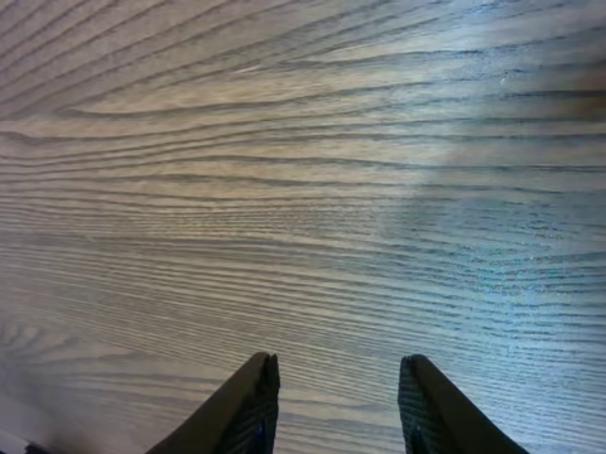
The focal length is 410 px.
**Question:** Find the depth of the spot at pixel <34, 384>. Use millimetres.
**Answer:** About 426 millimetres.

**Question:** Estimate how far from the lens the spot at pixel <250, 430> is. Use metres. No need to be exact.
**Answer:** I'd say 0.07 metres.

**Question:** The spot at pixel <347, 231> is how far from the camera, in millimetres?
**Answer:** Depth: 165 millimetres.

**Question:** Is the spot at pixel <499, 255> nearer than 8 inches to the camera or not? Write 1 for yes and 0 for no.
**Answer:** 1

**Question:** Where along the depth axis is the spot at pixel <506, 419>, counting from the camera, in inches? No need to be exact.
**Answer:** About 7 inches.

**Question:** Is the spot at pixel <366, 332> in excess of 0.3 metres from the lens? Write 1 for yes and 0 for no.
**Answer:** 0

